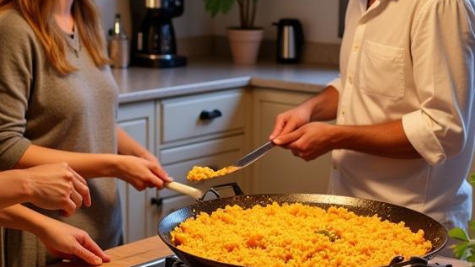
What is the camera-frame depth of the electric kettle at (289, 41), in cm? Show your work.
Edges: (288, 17), (290, 64)
Physical size across the view ≈ 22.7 cm
Size in pixels = sqrt((290 - 288)^2 + (64 - 17)^2) = 47 px
Focal length ≈ 1000 px
Distance = focal length * physical size / size in pixels = 1000 * 22.7 / 47 = 483.0 cm
